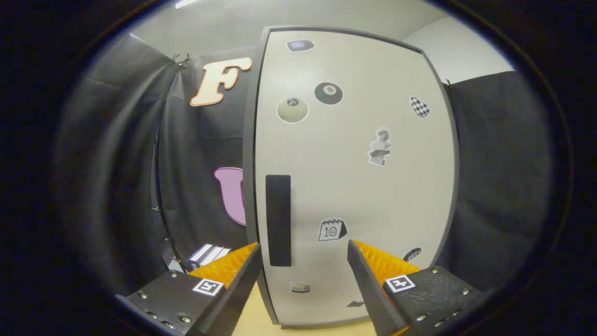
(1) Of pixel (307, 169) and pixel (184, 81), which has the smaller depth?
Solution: pixel (307, 169)
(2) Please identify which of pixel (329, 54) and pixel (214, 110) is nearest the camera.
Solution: pixel (329, 54)
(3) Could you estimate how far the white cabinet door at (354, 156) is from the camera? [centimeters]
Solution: 23.3
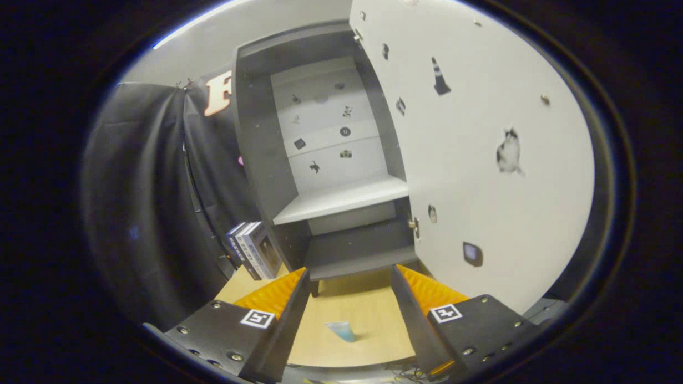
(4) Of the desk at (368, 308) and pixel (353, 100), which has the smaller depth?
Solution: desk at (368, 308)
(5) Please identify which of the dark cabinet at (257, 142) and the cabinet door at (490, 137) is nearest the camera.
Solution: cabinet door
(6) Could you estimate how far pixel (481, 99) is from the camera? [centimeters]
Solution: 10.6
